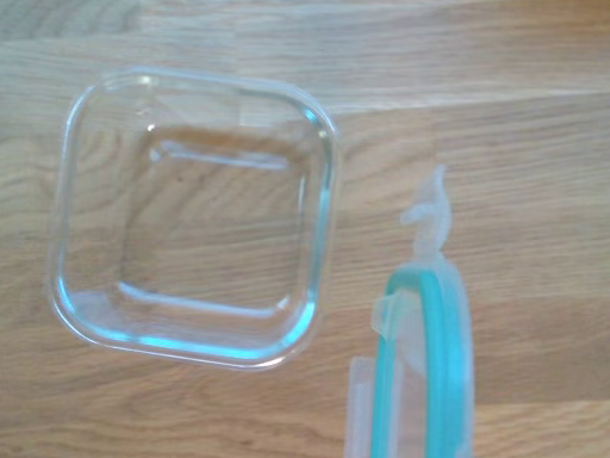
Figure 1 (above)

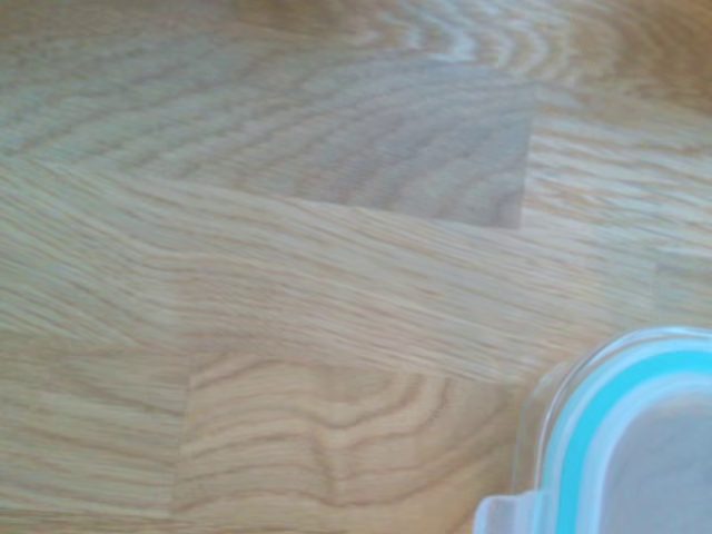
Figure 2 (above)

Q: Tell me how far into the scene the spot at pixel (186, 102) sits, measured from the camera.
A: 8 in
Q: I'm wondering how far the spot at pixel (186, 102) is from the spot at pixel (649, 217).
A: 6 in
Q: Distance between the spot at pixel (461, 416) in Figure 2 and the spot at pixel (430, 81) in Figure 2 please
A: 4 in
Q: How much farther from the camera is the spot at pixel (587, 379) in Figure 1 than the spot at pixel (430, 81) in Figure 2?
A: 5 in
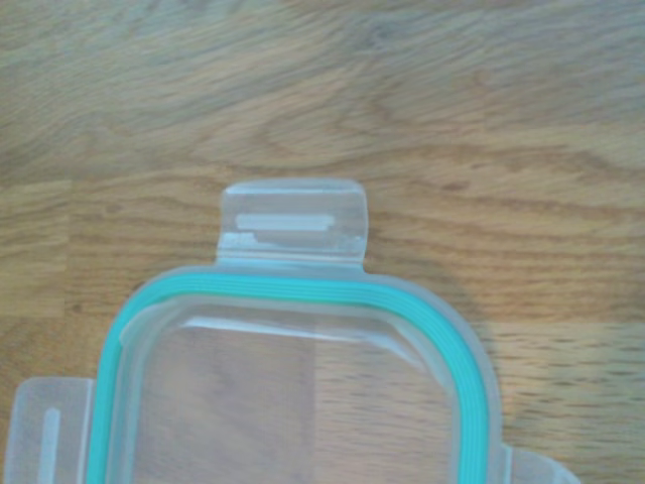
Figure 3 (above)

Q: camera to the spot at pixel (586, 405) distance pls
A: 6 in
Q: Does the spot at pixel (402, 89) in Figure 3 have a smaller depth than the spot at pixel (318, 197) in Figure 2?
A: yes
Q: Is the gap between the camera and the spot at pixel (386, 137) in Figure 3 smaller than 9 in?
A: yes
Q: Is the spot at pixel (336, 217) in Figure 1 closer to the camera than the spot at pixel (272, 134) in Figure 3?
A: no
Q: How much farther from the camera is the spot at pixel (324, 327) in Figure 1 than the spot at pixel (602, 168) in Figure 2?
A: 5 in
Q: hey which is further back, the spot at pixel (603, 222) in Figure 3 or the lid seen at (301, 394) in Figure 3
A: the lid seen at (301, 394) in Figure 3
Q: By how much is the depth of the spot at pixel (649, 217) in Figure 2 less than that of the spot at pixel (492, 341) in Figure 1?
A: 5 in
